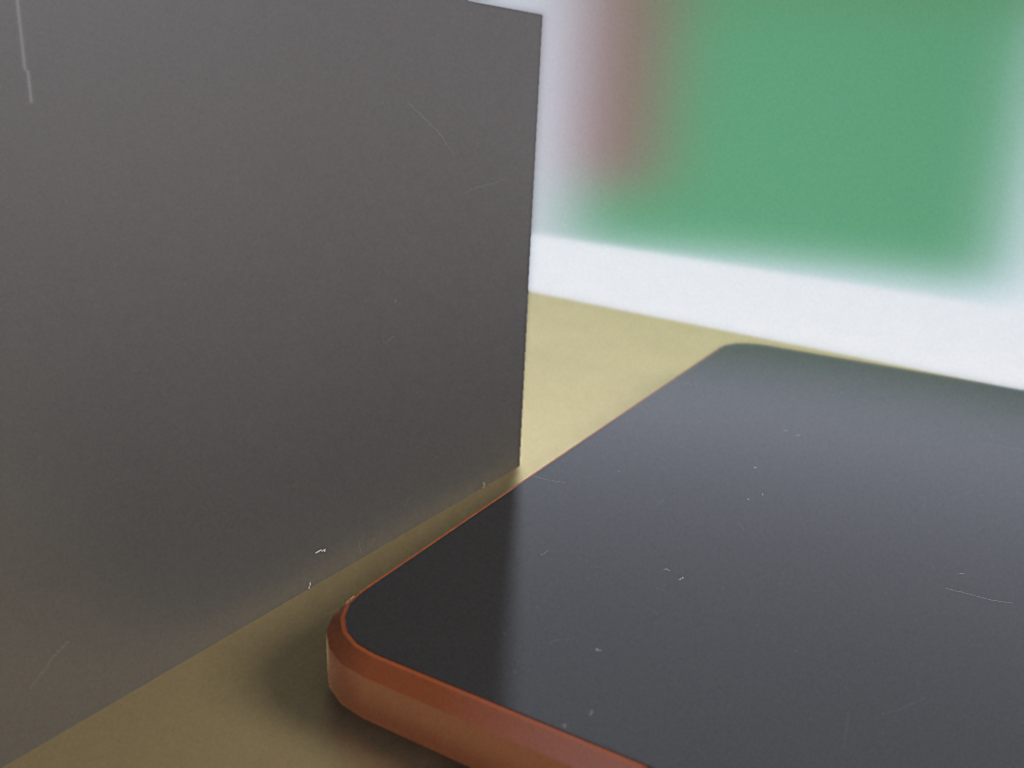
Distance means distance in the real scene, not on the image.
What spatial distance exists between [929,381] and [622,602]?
0.12m

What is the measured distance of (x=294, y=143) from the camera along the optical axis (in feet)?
0.34

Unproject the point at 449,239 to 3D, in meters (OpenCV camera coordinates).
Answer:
(-0.009, -0.021, 0.131)

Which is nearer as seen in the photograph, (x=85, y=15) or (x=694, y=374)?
(x=85, y=15)

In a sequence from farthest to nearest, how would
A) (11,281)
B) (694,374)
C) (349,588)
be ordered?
(694,374) > (349,588) > (11,281)

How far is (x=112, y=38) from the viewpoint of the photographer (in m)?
0.08

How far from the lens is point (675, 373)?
0.22 m

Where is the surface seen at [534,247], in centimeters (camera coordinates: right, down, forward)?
(12.5, -75.9, 506.7)

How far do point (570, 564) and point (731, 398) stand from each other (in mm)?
77

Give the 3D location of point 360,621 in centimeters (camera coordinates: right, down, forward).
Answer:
(-1.6, 2.6, 9.9)

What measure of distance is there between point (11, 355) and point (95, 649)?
3.3cm

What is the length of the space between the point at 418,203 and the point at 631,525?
2.06 inches

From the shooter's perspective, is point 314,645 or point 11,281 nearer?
point 11,281

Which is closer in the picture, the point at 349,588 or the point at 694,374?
the point at 349,588

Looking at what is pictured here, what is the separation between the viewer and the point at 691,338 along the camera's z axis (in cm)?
25.5

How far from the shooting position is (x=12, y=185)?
7.7 cm

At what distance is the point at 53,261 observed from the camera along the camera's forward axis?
0.08 metres

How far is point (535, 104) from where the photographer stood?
143mm

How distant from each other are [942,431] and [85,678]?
14.4 centimetres

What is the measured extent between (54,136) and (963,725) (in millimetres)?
99

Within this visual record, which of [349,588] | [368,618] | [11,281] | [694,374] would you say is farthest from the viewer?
[694,374]

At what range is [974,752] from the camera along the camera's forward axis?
83mm

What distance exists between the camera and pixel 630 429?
159 millimetres
